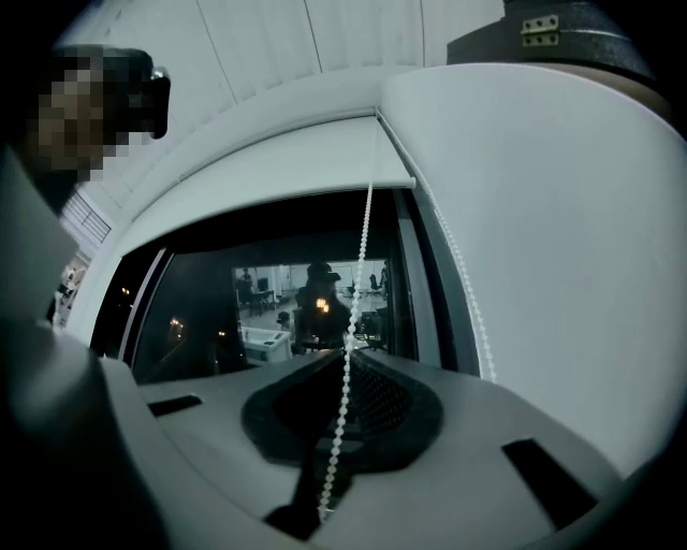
The surface at (430, 250) lies at roughly 0.25 m from the camera.
The Euclidean distance from the surface at (450, 245) to the surface at (453, 260) measures 0.03 m.
Taking the surface at (490, 338) as the reference, the surface at (447, 227) is farther away by 0.10 m.
In the real scene, the surface at (490, 338) and the surface at (424, 357) are separated by 0.09 m, point to point.
